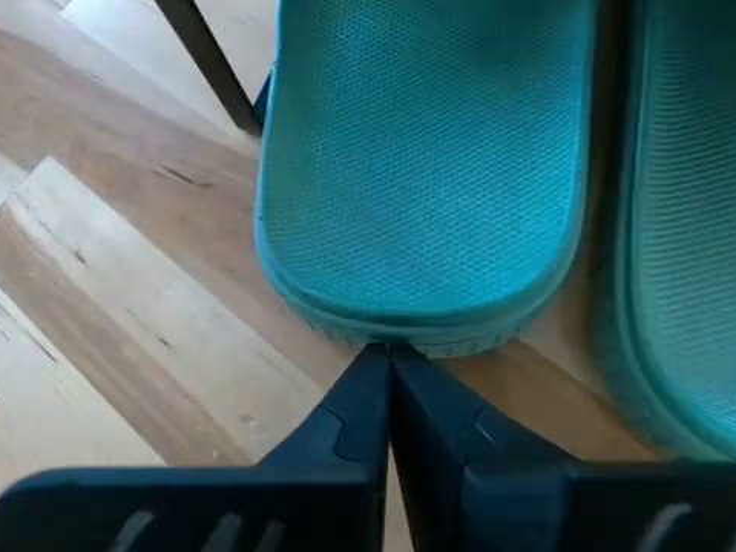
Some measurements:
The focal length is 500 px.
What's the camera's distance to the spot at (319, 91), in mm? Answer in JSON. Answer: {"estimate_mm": 123}
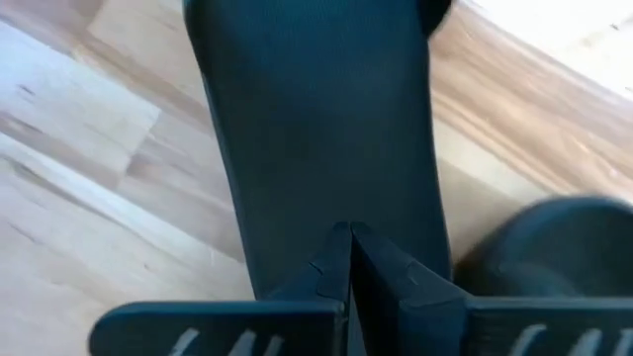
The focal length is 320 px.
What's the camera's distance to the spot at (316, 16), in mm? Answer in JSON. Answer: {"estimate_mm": 153}
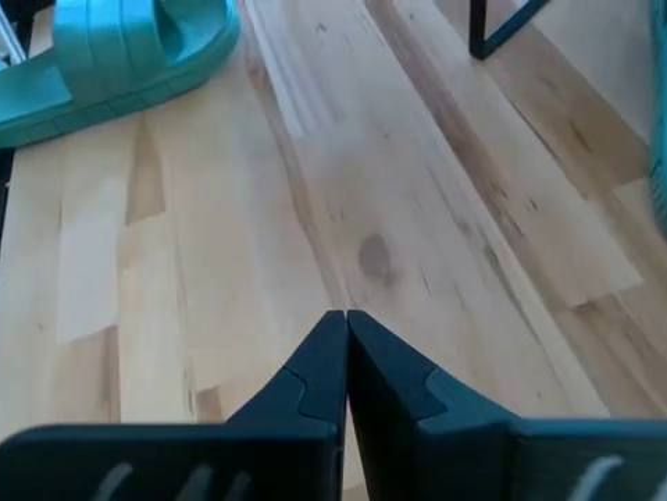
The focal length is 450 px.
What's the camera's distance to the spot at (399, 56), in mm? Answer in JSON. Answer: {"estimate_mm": 318}
